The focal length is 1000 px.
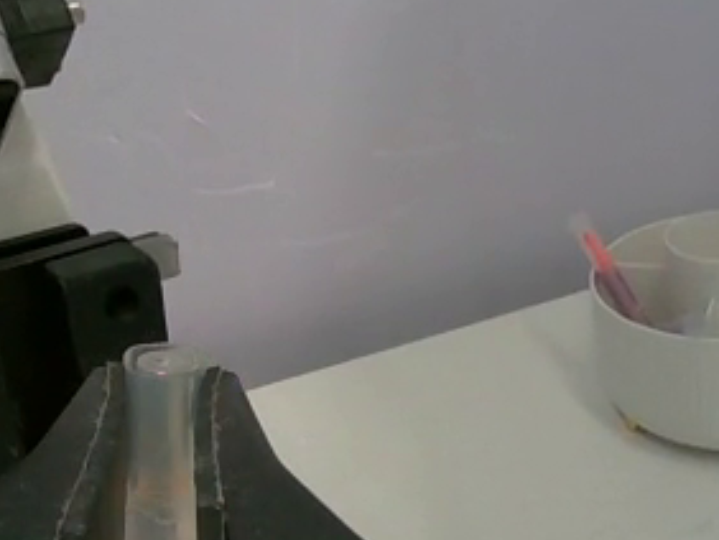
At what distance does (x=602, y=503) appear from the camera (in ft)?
1.98

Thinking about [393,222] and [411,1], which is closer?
[411,1]

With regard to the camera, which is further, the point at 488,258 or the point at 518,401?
the point at 488,258

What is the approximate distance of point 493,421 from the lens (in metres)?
0.68

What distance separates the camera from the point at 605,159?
0.82 metres

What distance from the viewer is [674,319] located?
2.045 feet

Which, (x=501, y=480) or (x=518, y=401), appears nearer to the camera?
(x=501, y=480)

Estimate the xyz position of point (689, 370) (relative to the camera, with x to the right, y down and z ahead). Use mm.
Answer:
(181, 56, 586)

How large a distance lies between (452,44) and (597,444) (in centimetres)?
29.8

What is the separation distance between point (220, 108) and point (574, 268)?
32.9 centimetres

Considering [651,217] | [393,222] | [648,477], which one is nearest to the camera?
[648,477]

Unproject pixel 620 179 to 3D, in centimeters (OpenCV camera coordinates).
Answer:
(20.4, -7.1, 83.0)

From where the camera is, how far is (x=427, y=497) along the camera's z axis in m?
0.63

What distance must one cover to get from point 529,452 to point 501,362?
101mm

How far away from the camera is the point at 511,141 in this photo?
0.79 m

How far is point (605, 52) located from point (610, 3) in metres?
0.04

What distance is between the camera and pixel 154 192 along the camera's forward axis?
2.369 feet

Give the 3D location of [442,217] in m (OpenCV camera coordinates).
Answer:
(0.062, -0.041, 0.799)

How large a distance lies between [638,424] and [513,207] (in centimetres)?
23.2

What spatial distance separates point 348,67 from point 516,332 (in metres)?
0.23

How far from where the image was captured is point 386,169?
0.77 m

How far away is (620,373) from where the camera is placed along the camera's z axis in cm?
63.1

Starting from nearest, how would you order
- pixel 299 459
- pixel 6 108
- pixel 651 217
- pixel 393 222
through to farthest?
pixel 6 108
pixel 299 459
pixel 393 222
pixel 651 217
